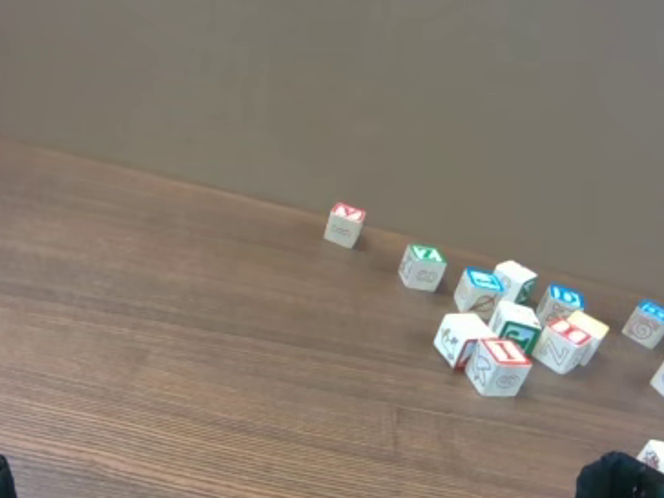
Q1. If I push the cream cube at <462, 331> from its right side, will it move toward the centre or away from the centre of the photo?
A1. toward the centre

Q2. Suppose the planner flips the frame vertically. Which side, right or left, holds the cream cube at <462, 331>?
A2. right

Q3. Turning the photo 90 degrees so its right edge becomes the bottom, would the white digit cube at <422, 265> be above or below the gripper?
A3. below

